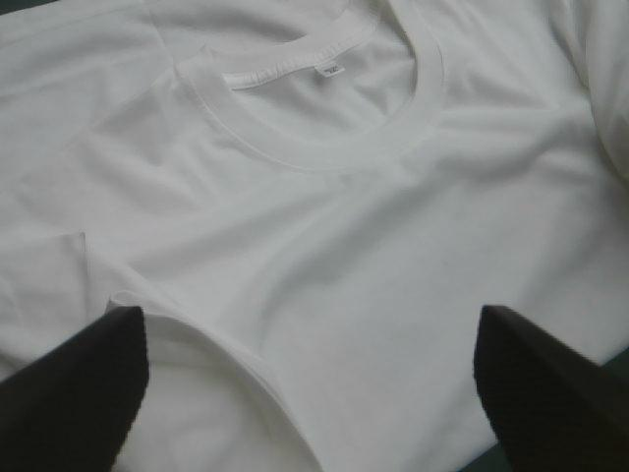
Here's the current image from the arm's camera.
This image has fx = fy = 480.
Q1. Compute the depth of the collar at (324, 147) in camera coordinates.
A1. 319 mm

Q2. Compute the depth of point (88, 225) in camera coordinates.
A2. 273 mm

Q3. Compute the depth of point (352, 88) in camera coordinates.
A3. 338 mm

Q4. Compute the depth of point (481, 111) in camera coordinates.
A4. 352 mm

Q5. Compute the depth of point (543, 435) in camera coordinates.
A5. 91 mm

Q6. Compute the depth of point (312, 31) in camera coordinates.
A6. 345 mm

